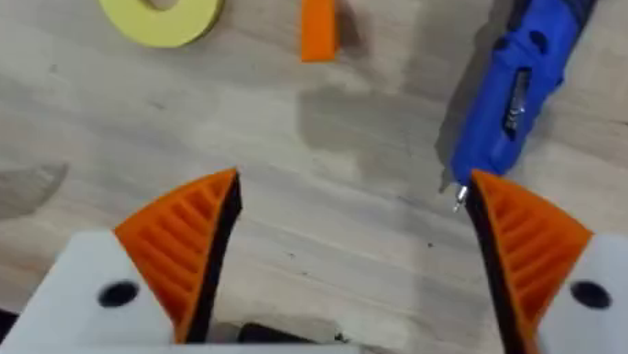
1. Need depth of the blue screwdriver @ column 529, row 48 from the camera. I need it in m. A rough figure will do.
0.33
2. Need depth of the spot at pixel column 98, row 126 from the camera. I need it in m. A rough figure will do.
0.42
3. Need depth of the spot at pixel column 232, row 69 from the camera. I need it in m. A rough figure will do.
0.39
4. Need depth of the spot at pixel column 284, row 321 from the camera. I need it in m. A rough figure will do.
0.47
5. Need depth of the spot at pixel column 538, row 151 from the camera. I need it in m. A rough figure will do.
0.40
